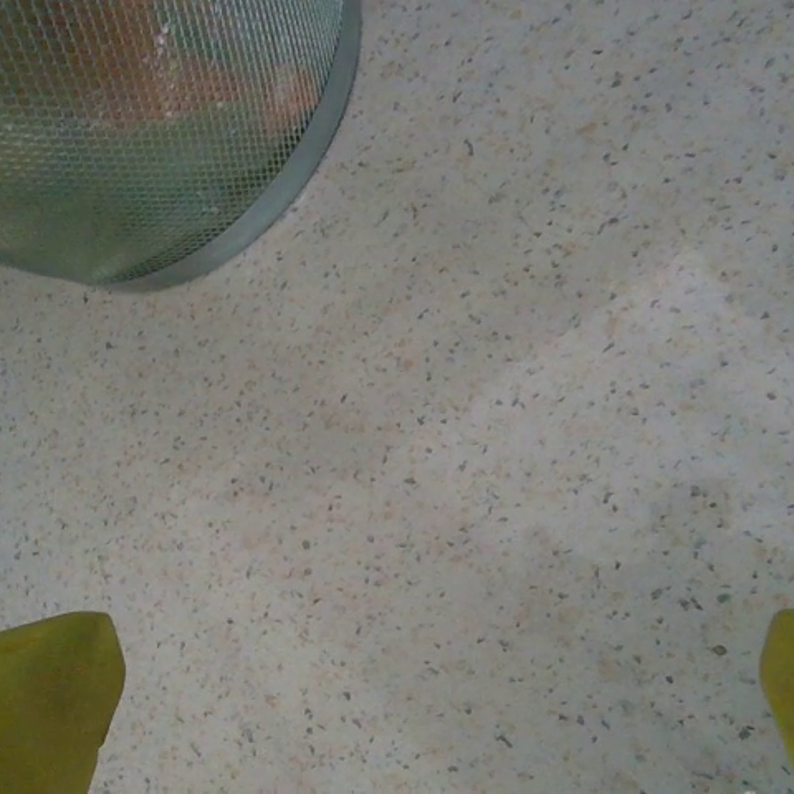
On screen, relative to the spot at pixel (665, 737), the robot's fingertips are higher.
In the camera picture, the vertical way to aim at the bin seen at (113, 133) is up.
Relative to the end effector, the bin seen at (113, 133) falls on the left.
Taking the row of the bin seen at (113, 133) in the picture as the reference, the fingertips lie below it.
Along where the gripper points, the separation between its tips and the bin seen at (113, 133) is 0.162 meters.
